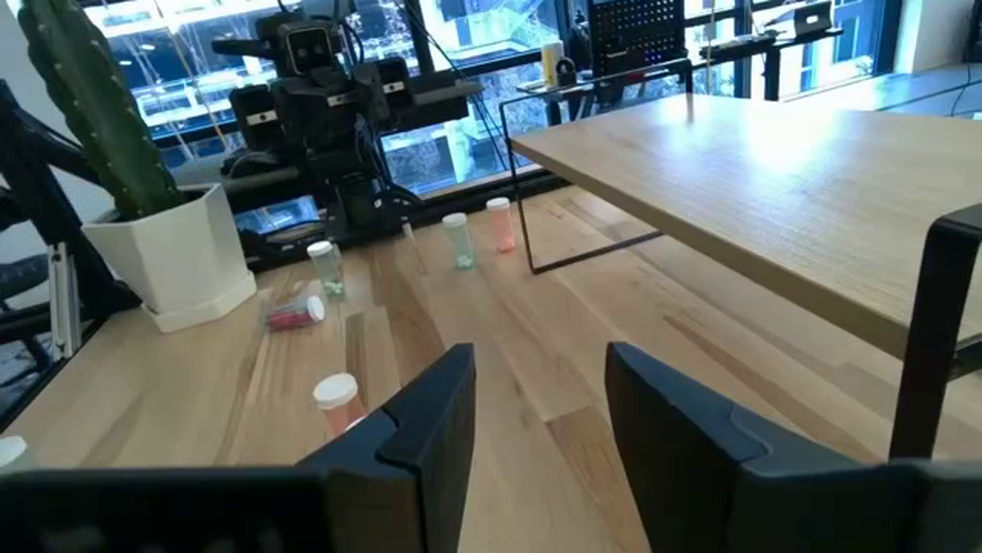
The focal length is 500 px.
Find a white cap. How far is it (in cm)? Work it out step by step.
Pixel: (335, 390)
Endpoints: (315, 399), (356, 382)
Size in the image = √((356 − 315)² + (399 − 382)²) = 44 px
Physical size ≈ 2.6 cm
Depth = focal length × physical size / size in the image = 500 × 2.6 / 44 = 29.5 cm
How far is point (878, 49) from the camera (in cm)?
352.9
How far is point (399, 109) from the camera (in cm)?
58.9
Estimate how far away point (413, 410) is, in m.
0.073
